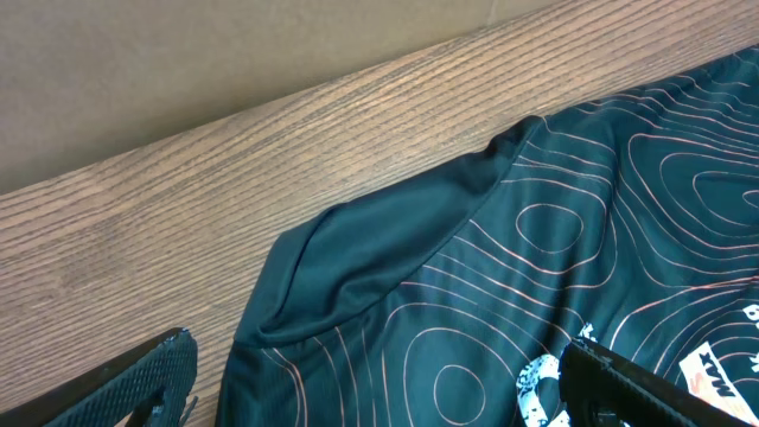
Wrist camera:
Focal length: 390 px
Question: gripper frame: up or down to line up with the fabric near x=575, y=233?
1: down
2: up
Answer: 1

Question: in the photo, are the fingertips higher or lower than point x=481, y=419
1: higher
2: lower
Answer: 1

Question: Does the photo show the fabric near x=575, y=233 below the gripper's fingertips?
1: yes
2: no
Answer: 2

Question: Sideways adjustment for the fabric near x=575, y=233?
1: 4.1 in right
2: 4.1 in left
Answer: 1

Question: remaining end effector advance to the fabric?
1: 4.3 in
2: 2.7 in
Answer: 1

